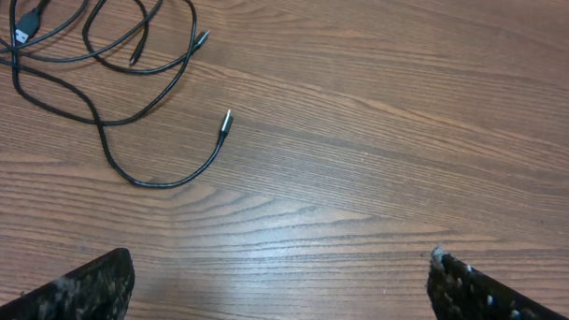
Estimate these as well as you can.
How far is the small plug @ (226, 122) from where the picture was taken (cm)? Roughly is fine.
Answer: 36 centimeters
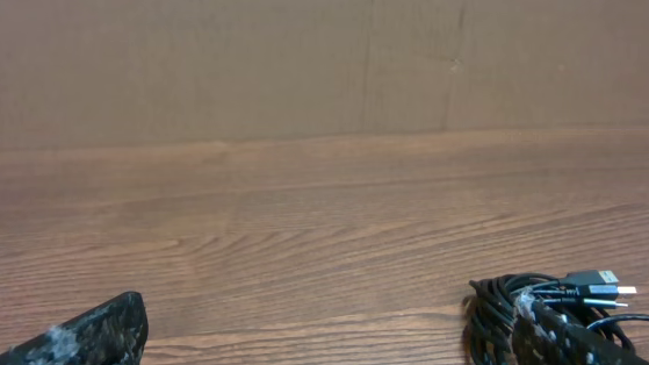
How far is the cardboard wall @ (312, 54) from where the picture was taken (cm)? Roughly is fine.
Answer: 57 centimeters
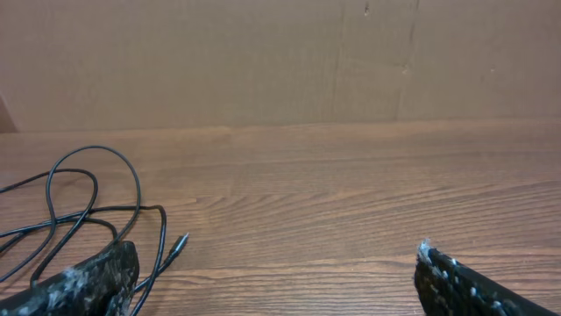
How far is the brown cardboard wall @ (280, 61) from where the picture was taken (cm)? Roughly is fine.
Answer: 57 centimeters
